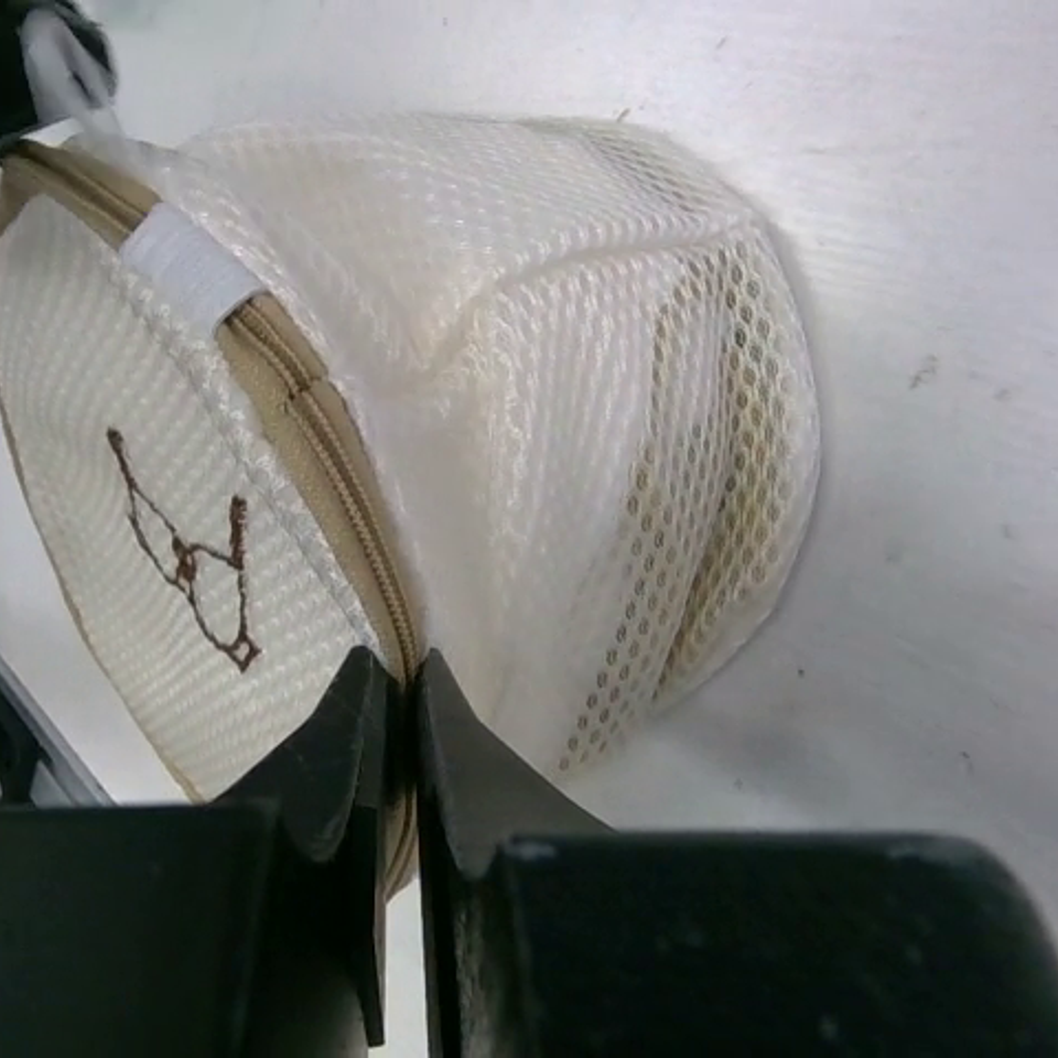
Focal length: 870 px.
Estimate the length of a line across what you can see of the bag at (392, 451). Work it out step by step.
Physical size ≈ 18.8 cm
Endpoints: (18, 470), (817, 430)
Size in the image = sqrt((817 - 18)^2 + (470 - 430)^2) = 800 px
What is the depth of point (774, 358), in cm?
18.4
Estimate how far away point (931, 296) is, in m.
0.175
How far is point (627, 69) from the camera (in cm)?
22.2
